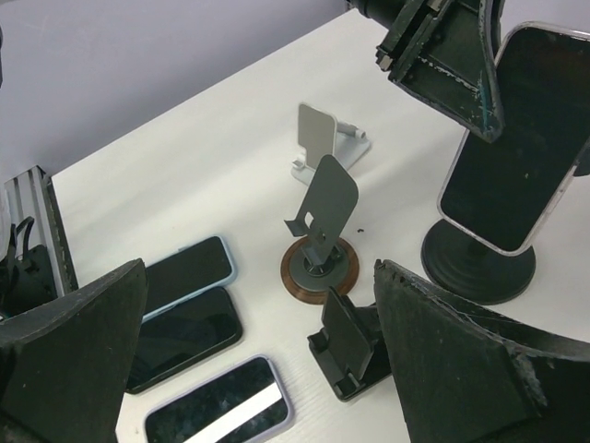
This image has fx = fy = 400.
[request] What is the fingertip distance to the phone seen at (534, 138)? Not visible? Then just say "none".
[reply] About 22.8 cm.
